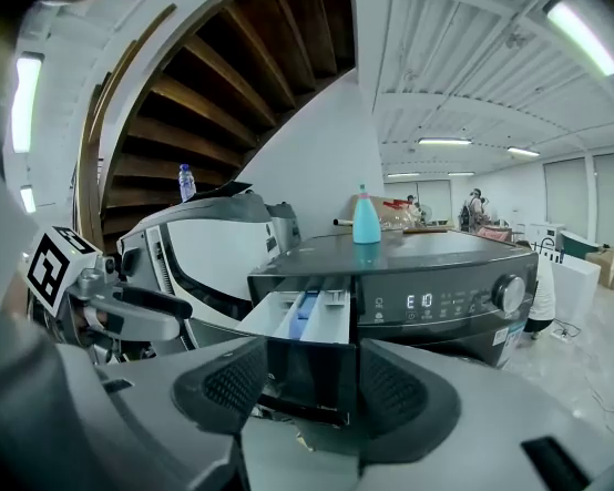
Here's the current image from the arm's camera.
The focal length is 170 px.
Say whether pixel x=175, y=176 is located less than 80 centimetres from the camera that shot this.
No

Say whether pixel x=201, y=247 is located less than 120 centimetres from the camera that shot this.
Yes

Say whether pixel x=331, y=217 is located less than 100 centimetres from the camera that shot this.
No

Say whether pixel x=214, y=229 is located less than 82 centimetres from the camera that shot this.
Yes

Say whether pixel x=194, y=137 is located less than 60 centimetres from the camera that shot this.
No

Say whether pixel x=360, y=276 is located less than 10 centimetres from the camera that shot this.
No

